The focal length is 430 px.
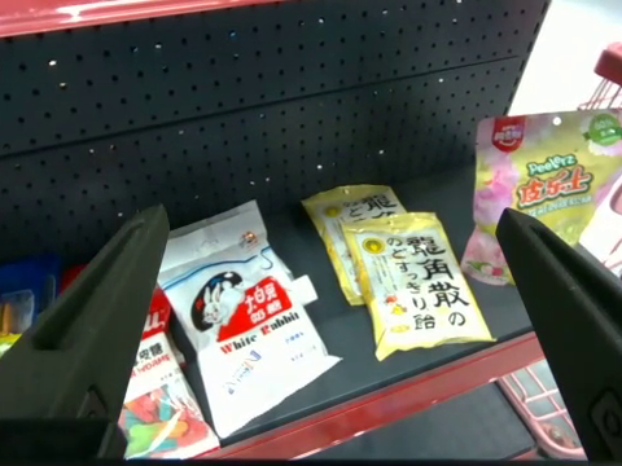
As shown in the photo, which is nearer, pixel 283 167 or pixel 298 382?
pixel 298 382

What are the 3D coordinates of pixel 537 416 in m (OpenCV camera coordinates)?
(0.425, 0.345, 0.793)

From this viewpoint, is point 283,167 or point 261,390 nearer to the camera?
point 261,390

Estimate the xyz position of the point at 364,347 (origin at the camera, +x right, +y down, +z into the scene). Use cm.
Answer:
(5.9, 12.5, 46.0)

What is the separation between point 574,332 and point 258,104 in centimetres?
45.5

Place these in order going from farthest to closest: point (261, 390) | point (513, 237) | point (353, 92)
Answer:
point (353, 92) → point (261, 390) → point (513, 237)

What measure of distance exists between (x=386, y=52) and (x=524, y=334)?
0.368m

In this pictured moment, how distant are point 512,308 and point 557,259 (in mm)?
440

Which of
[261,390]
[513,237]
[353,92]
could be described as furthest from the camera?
[353,92]

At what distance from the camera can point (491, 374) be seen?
0.481 metres

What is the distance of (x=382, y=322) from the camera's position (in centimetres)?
46.0

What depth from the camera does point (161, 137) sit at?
480 millimetres

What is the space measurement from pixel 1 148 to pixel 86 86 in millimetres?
109

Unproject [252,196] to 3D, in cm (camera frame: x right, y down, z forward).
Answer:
(-8.0, -4.9, 57.6)

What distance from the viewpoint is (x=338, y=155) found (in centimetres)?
58.6

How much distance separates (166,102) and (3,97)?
0.492 ft

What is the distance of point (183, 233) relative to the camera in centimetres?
50.2

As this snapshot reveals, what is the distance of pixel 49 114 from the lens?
425 millimetres

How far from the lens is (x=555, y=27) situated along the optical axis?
8.855 feet

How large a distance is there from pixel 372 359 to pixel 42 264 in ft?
1.330

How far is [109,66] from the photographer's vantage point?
417 mm

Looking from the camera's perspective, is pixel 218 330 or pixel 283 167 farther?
pixel 283 167

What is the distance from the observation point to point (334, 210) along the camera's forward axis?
1.911 feet
